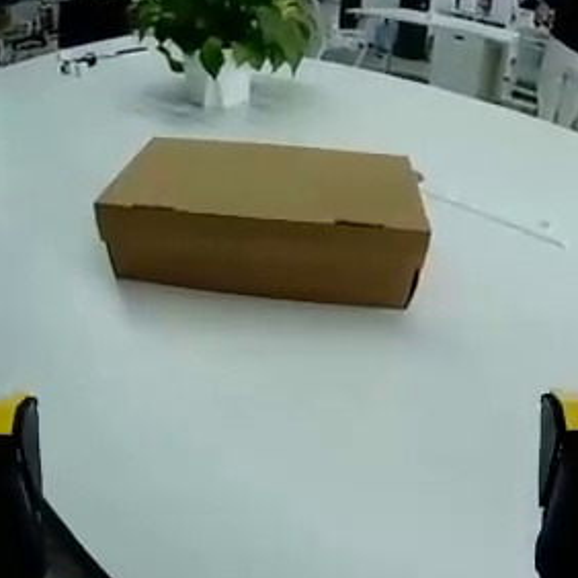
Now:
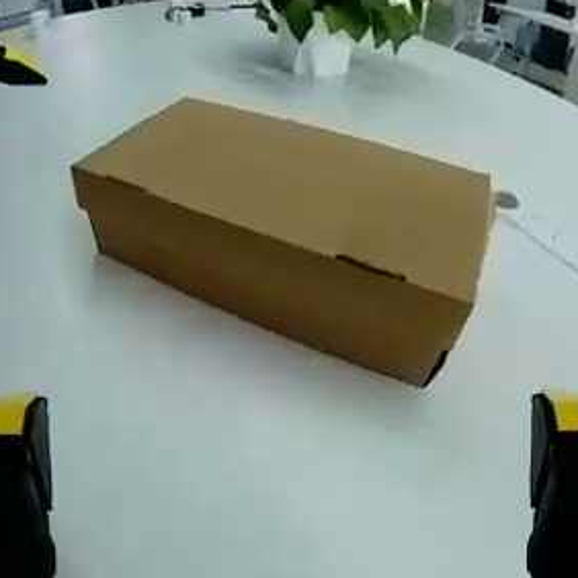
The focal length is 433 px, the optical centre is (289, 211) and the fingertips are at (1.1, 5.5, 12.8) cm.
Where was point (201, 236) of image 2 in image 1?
[217, 236]
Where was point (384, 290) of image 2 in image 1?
[367, 240]
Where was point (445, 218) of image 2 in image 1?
[389, 187]
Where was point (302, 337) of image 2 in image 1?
[301, 296]
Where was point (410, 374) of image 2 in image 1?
[392, 300]
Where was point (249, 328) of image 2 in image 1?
[260, 302]
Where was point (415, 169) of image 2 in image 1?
[352, 160]
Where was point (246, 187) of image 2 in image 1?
[249, 194]
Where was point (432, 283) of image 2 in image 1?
[403, 225]
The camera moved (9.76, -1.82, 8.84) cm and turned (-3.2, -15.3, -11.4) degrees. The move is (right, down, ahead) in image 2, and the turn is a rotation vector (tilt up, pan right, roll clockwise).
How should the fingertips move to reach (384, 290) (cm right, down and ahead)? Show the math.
Match in image 1: (367, 240)
Lens distortion: small
With the camera's turn undone = (367, 240) rotated by (3.2, 15.3, 11.4) degrees = (489, 246)
Shift in x = 489 − 384 = 105 px
Pixels from centre = 489 − 289 = 200 px
Depth = (focal length × move right − pixels from centre × move ahead) / shift = (433 × 9.76 − 200 × 8.84) / 105 = (4226.08 − 1768) / 105 = 2458.08 / 105 = 23.4 cm
Right of the camera ≈ 5.3 cm
Down from the camera ≈ 4.3 cm
From the fingertips = (right, down, depth) − fingertips = (5.3, 4.3, 23.4) − (1.1, 5.5, 12.8) = (4.2, -1.2, 10.6) cm
Is that point where the fingertips would close? no
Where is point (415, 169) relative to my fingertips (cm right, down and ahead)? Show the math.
Match in image 1: (352, 160)
Lens distortion: small
With the camera's turn undone = (352, 160) rotated by (3.2, 15.3, 11.4) degrees = (491, 157)
Shift in x = 491 − 415 = 76 px
Pixels from centre = 491 − 289 = 202 px
Depth = (focal length × move right − pixels from centre × move ahead) / shift = (433 × 9.76 − 202 × 8.84) / 76 = (4226.08 − 1785.68) / 76 = 2440.4 / 76 = 32.1 cm
Right of the camera ≈ 9.6 cm
Down from the camera ≈ -3.3 cm
From the fingertips = (right, down, depth) − fingertips = (9.6, -3.3, 32.1) − (1.1, 5.5, 12.8) = (8.5, -8.8, 19.3) cm
Is that point where the fingertips would close? no
